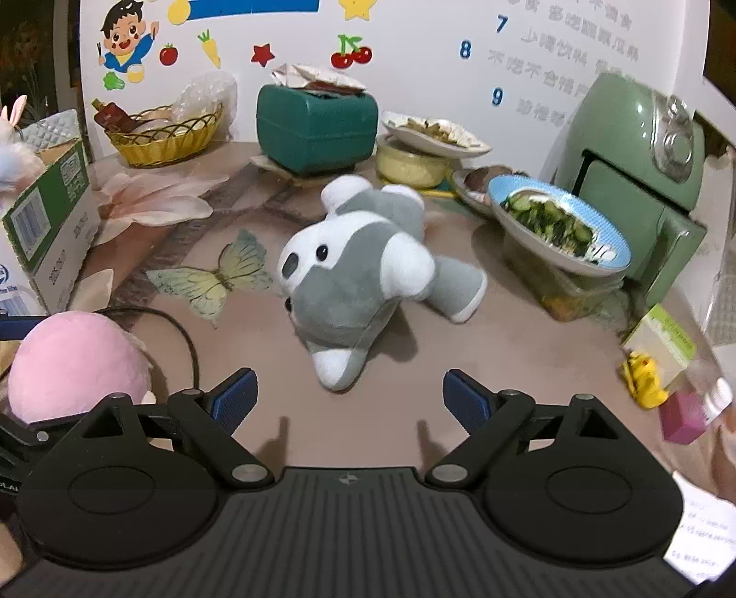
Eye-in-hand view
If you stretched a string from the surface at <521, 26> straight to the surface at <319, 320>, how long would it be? 65.0 cm or so.
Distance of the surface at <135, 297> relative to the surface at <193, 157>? ~39.8 cm
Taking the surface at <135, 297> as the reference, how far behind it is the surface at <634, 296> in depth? Looks like 8.8 cm.
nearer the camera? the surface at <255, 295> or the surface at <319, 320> The surface at <319, 320> is the nearer one.
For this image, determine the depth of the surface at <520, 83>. Somewhere near 50.9 cm.
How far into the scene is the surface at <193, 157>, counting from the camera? Roughly 57.8 cm from the viewpoint.
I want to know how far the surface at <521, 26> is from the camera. The camera is 43.2 cm from the surface at <521, 26>.
